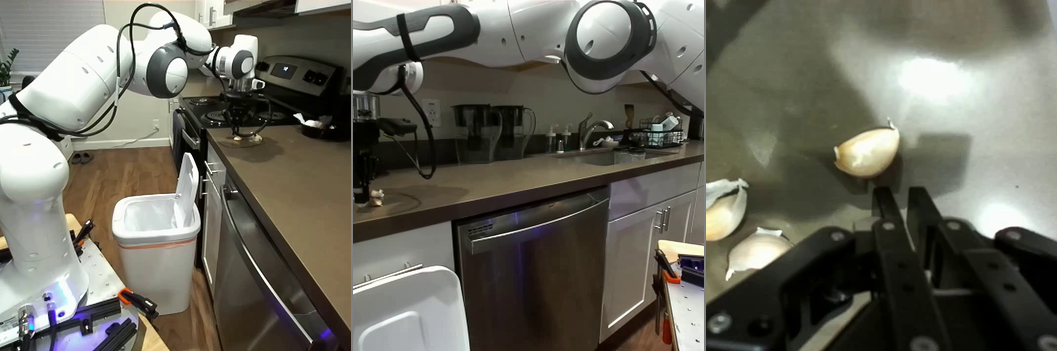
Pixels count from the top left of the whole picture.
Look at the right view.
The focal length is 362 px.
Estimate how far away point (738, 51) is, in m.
0.153
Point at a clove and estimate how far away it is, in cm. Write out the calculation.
Location: (868, 154)
Endpoints: (840, 170), (900, 138)
Size in the image = √((900 - 840)² + (170 - 138)²) = 68 px
Actual size ≈ 3.1 cm
Distance = focal length · actual size / size in the image = 362 · 3.1 / 68 = 16.5 cm
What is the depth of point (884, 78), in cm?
15.9
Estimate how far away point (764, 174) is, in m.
0.176
